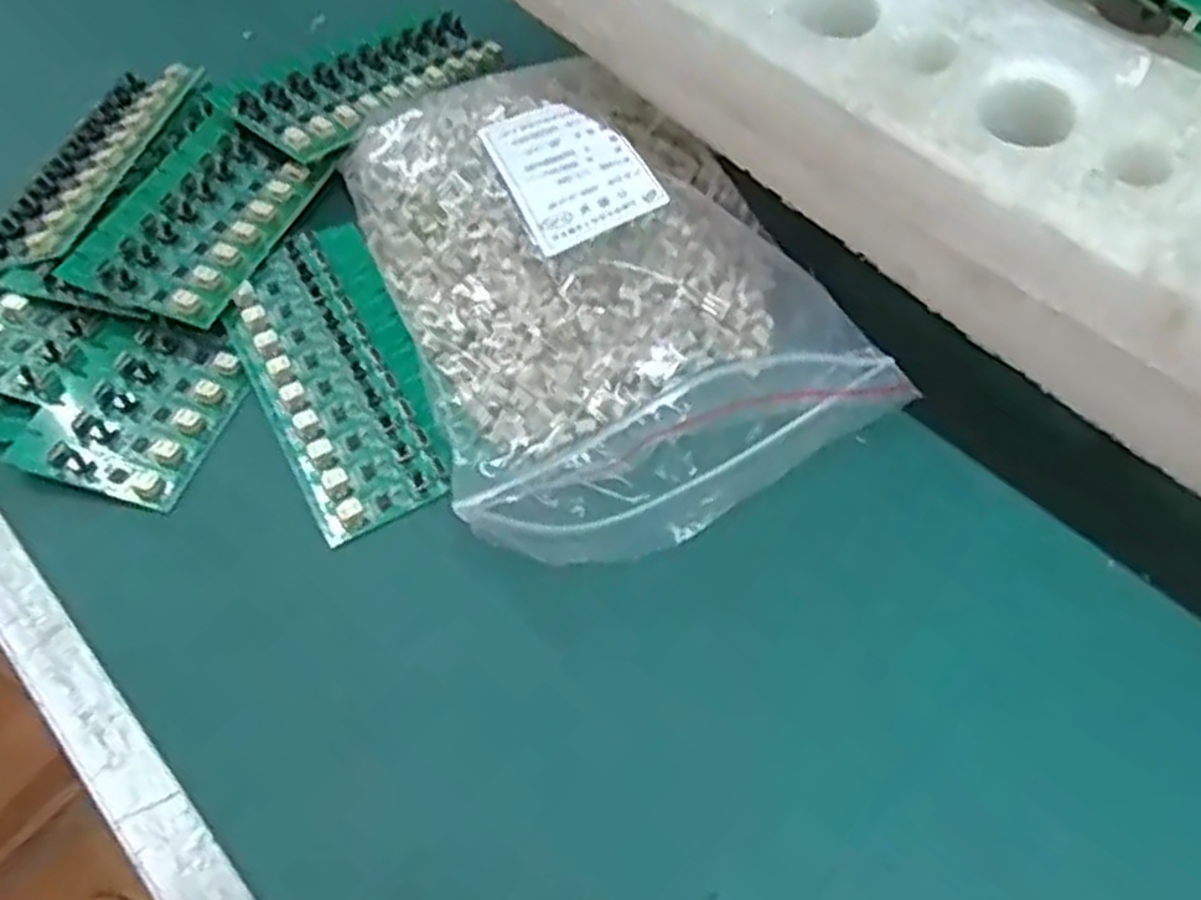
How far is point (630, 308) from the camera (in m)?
0.35
